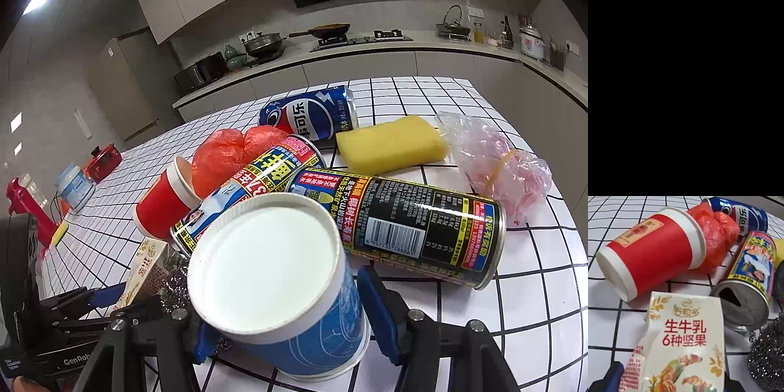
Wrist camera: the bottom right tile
From this vantage point, how far off is the red paper cup at pixel (x=652, y=255)?
~5.4 inches.
From this vantage point, how far off is the blue Pepsi can at pixel (x=740, y=212)?
~9.4 inches.
From this vantage point, how far off is the orange plastic bag at pixel (x=714, y=232)?
~7.1 inches.
From this vantage point, how far off is the surface at (x=762, y=237)?
~7.6 inches.
From this vantage point, how far off is the surface at (x=595, y=317)?
~5.4 inches.
